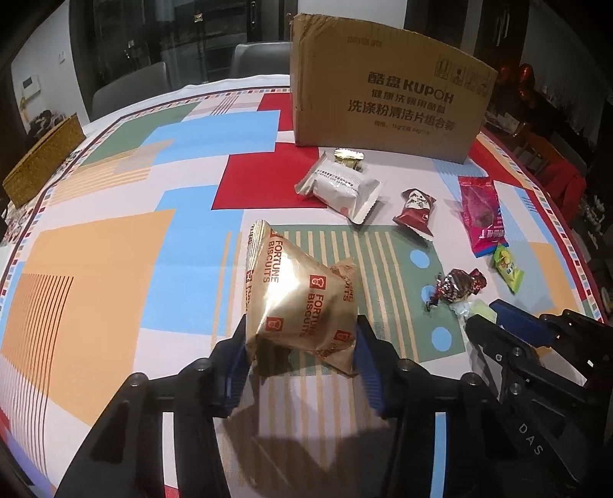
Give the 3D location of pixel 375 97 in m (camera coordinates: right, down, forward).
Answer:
(0.071, -0.163, 0.187)

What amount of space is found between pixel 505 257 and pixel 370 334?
0.16 meters

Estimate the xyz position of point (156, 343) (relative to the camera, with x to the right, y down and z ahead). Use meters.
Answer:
(-0.093, 0.052, 0.121)

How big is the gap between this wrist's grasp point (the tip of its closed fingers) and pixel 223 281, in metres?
0.06

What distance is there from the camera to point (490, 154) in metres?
0.31

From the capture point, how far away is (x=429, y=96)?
7.01 inches

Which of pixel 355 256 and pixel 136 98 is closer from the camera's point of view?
pixel 355 256

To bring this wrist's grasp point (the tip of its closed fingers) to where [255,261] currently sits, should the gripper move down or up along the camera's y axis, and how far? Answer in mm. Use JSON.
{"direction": "up", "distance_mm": 34}

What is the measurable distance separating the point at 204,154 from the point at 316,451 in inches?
11.54

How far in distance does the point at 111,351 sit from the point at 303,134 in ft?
0.85

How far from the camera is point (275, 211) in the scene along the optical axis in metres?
0.18

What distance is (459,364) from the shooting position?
4.65 inches

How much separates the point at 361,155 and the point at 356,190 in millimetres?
74

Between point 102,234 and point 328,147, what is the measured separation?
257 millimetres

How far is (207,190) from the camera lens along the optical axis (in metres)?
0.20

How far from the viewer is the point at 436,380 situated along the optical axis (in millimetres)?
68

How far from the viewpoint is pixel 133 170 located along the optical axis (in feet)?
0.75

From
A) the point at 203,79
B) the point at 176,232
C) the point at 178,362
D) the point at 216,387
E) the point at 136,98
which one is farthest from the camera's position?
the point at 203,79

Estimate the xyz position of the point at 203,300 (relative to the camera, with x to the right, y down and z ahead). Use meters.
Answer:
(-0.064, 0.025, 0.140)

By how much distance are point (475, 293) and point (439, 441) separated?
0.11 metres

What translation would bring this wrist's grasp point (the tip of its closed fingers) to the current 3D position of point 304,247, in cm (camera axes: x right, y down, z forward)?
(0.1, -4.4, 3.5)

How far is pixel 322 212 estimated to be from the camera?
0.613 feet

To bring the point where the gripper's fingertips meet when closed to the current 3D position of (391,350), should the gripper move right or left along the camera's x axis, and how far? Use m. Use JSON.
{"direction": "right", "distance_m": 0.036}

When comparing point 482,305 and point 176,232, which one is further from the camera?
point 176,232

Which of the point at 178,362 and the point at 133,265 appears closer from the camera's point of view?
the point at 178,362

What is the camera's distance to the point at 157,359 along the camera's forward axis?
11.5cm

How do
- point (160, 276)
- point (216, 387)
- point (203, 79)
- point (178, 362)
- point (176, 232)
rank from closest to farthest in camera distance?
point (216, 387), point (178, 362), point (160, 276), point (176, 232), point (203, 79)
